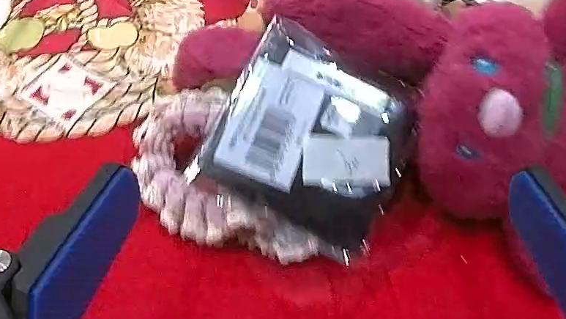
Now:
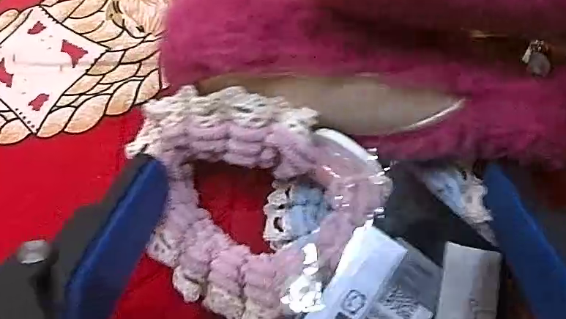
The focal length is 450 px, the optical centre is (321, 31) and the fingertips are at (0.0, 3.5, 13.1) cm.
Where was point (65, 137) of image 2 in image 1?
[88, 138]
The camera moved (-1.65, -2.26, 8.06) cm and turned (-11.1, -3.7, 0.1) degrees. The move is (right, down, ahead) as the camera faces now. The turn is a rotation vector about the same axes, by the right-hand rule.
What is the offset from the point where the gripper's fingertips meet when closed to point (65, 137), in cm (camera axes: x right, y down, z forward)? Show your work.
Match in image 1: (88, 138)
Lens distortion: large, but it has little effect on this depth
With the camera's turn undone = (88, 138) rotated by (11.1, 3.7, -0.1) degrees = (129, 47)
Shift in y = 47 - 137 = -90 px
Pixels from centre = 47 - 31 = 16 px
Depth = (focal length · move down - pixels from centre · move ahead) / shift = (450 · (-2.26) - 16 · 8.06) / (-90) = (-1017 - 128.96) / (-90) = -1145.96 / (-90) = 12.7 cm
Right of the camera ≈ -8.3 cm
Down from the camera ≈ 3.5 cm
From the fingertips = (right, down, depth) - fingertips = (-8.3, 3.5, 12.7) - (0.0, 3.5, 13.1) = (-8.3, 0.0, -0.4) cm
Between the fingers? no
